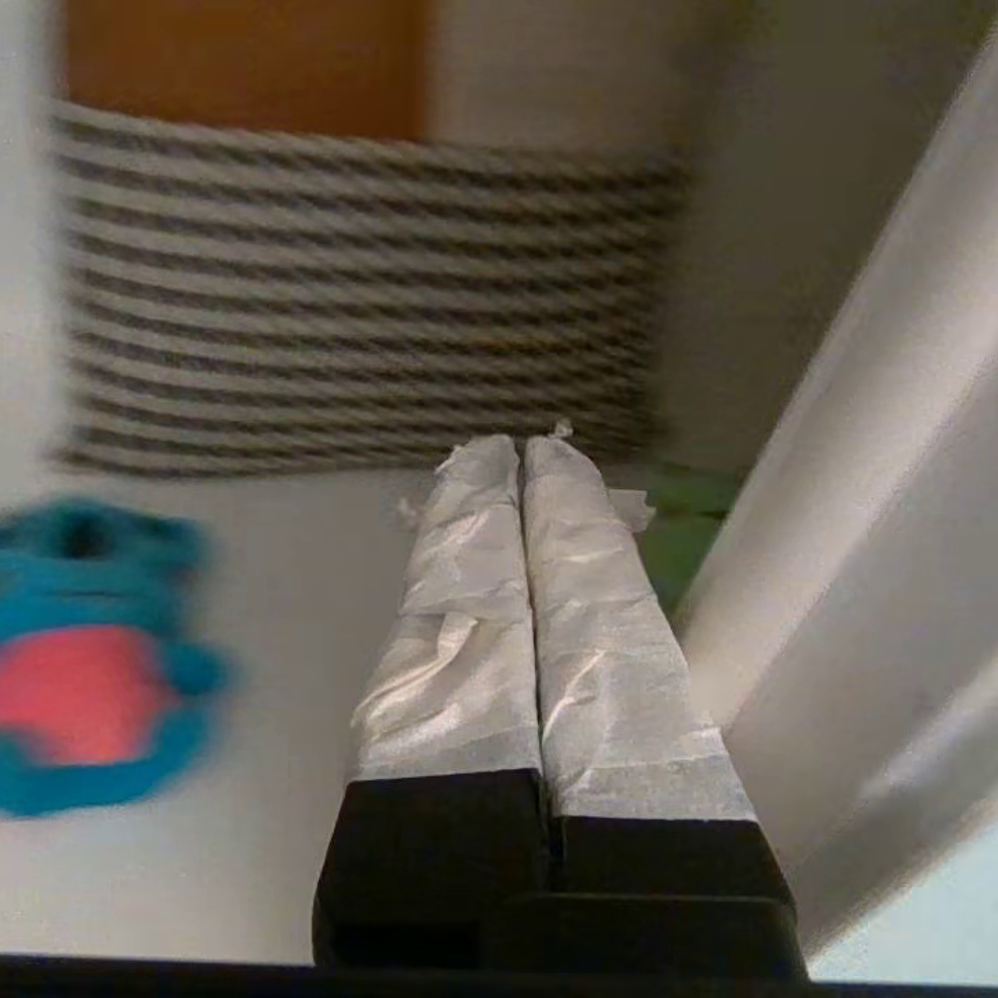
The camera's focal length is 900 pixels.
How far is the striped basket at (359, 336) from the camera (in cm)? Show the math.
True span ≈ 21.0 cm
Edge pixels: (348, 467), (376, 140)
Span in the image = √((376 - 348)² + (467 - 140)²) = 328 px
Depth = focal length × true span / span in the image = 900 × 21.0 / 328 = 57.6 cm
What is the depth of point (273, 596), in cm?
54.3
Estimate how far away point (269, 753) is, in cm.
46.7
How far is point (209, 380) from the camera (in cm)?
57.9
